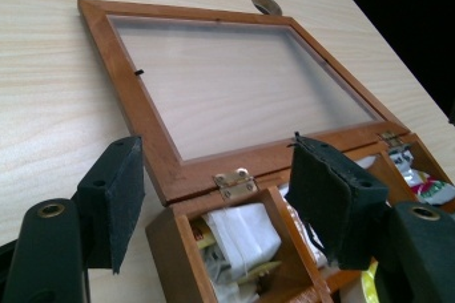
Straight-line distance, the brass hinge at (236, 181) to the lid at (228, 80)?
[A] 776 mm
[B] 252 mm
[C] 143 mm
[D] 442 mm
C
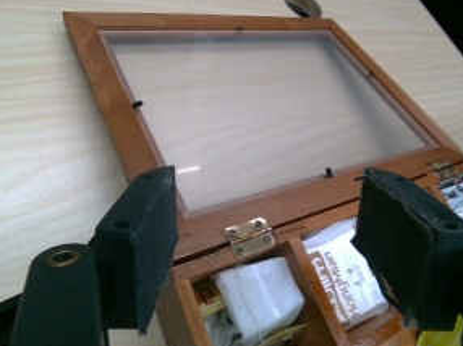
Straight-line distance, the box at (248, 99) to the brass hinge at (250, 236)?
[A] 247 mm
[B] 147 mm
B
